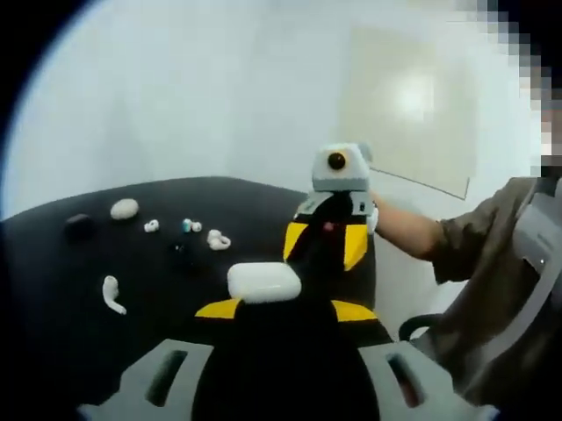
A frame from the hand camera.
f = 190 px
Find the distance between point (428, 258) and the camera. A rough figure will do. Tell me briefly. 28 cm or so.
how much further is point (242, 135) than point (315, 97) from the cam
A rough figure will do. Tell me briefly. The gap is 15 cm.
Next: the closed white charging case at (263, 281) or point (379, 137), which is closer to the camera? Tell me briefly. The closed white charging case at (263, 281), I think.
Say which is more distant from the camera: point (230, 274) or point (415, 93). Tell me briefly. Point (415, 93), it's more distant.
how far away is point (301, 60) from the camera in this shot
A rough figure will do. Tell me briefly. Its depth is about 58 cm.
